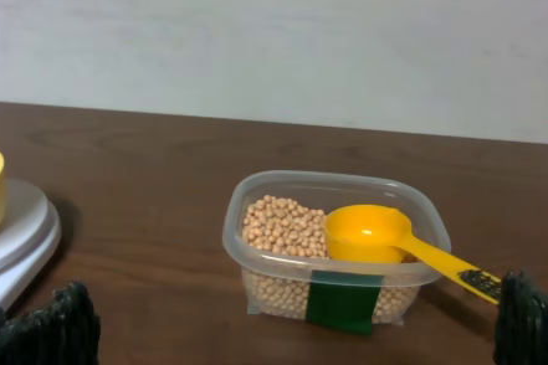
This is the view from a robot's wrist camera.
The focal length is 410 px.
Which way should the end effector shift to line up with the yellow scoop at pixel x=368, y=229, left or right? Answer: right
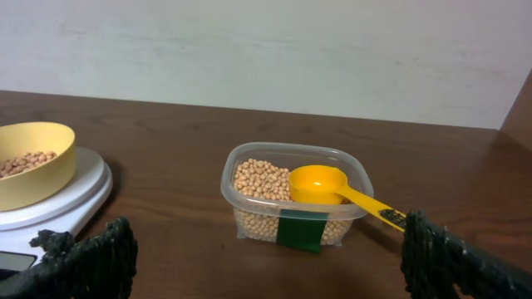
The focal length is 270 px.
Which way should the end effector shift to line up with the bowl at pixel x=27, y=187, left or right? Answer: left
